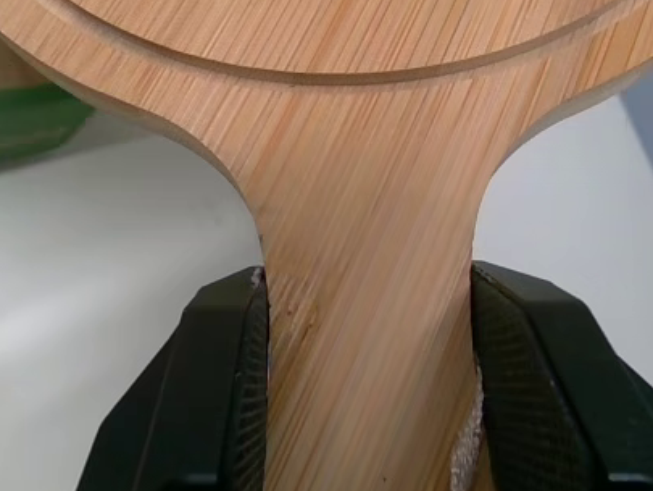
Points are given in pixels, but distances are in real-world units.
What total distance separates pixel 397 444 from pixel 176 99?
0.07 metres

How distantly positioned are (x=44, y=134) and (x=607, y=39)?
0.523 ft

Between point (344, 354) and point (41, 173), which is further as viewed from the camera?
point (41, 173)

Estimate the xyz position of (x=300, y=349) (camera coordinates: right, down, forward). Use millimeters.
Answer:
(-4, 15, 93)

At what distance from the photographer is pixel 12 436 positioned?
0.609 ft

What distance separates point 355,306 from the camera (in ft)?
0.31

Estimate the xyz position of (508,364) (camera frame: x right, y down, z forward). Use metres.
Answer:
(0.023, 0.015, 0.079)

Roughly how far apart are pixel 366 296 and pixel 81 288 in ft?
0.48

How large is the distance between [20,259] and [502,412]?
0.559ft

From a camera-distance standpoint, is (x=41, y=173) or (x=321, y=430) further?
(x=41, y=173)

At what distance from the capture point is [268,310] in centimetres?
9.4

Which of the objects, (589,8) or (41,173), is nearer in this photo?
(589,8)

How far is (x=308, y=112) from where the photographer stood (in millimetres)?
105

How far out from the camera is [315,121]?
10.4 cm

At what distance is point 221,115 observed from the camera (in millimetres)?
106

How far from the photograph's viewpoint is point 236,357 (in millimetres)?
70

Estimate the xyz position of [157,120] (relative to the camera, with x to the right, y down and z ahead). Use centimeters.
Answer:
(-3.0, -2.2, 11.0)

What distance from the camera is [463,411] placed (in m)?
0.09

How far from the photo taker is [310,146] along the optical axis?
0.10 metres

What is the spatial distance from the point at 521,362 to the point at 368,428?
0.03 m

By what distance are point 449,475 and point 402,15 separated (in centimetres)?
7.6
